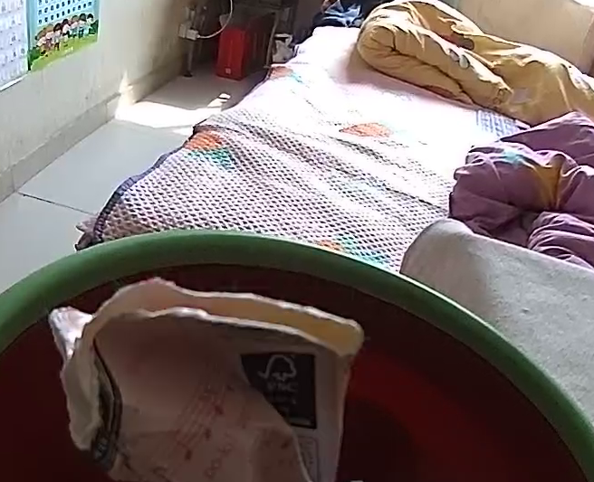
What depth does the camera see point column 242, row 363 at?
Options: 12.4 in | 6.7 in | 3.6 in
3.6 in

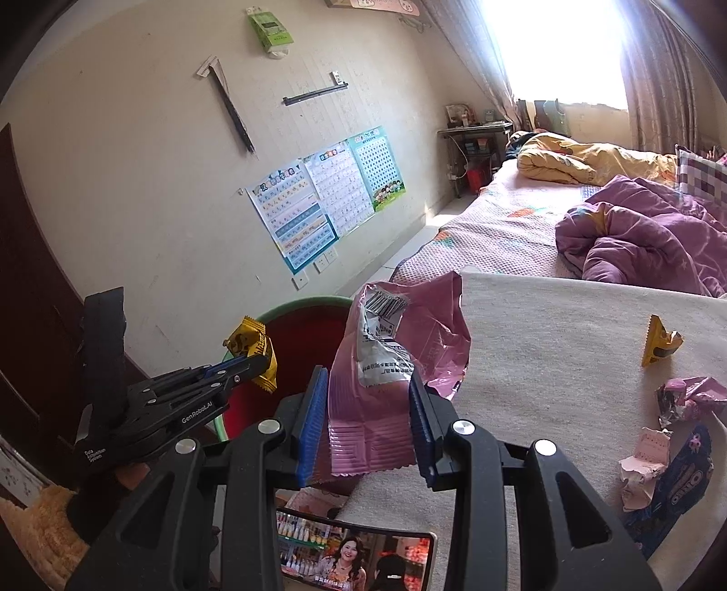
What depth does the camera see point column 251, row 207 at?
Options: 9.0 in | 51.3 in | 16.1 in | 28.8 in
51.3 in

